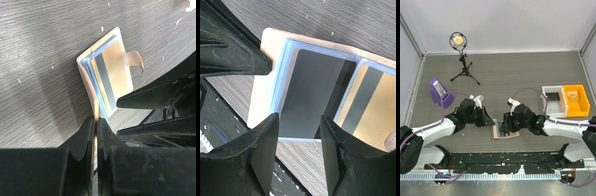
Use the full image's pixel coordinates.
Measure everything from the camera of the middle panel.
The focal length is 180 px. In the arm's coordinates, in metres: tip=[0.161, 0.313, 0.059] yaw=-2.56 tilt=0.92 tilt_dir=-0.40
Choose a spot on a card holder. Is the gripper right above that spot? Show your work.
Card holder: pixel (268, 53)
Spot straight below the gripper: (303, 116)
Offset right in the picture ≈ -0.013 m
Offset up in the picture ≈ 0.053 m
Picture right, in the arm's axes = (cos(yaw), sin(yaw)) = (cos(-2.56), sin(-2.56)) = (-0.836, -0.549)
Picture up, in the arm's axes = (-sin(yaw), cos(yaw)) = (0.549, -0.836)
Move = offset right * picture right + offset up * picture up = -0.013 * (-0.836, -0.549) + 0.053 * (0.549, -0.836) = (0.040, -0.037) m
New position = tip + move = (0.161, 0.313) + (0.040, -0.037) = (0.201, 0.276) m
Length of the move = sqrt(0.040^2 + (-0.037)^2) = 0.054 m
Lined up (within 0.02 m)? 0.054 >= 0.02, so no
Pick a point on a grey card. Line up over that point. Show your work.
Grey card: pixel (310, 90)
Spot straight below the gripper: (303, 116)
Offset right in the picture ≈ 0.007 m
Offset up in the picture ≈ 0.024 m
Picture right, in the arm's axes = (cos(yaw), sin(yaw)) = (cos(-2.56), sin(-2.56)) = (-0.836, -0.549)
Picture up, in the arm's axes = (-sin(yaw), cos(yaw)) = (0.549, -0.836)
Move = offset right * picture right + offset up * picture up = 0.007 * (-0.836, -0.549) + 0.024 * (0.549, -0.836) = (0.007, -0.024) m
New position = tip + move = (0.161, 0.313) + (0.007, -0.024) = (0.168, 0.289) m
Length of the move = sqrt(0.007^2 + (-0.024)^2) = 0.025 m
Lined up already (within 0.02 m)? 0.025 >= 0.02, so no
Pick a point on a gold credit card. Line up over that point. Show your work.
Gold credit card: pixel (392, 104)
Spot straight below the gripper: (303, 116)
Offset right in the picture ≈ 0.065 m
Offset up in the picture ≈ 0.013 m
Picture right, in the arm's axes = (cos(yaw), sin(yaw)) = (cos(-2.56), sin(-2.56)) = (-0.836, -0.549)
Picture up, in the arm's axes = (-sin(yaw), cos(yaw)) = (0.549, -0.836)
Move = offset right * picture right + offset up * picture up = 0.065 * (-0.836, -0.549) + 0.013 * (0.549, -0.836) = (-0.047, -0.047) m
New position = tip + move = (0.161, 0.313) + (-0.047, -0.047) = (0.114, 0.266) m
Length of the move = sqrt((-0.047)^2 + (-0.047)^2) = 0.066 m
Lined up already (within 0.02 m)? 0.066 >= 0.02, so no
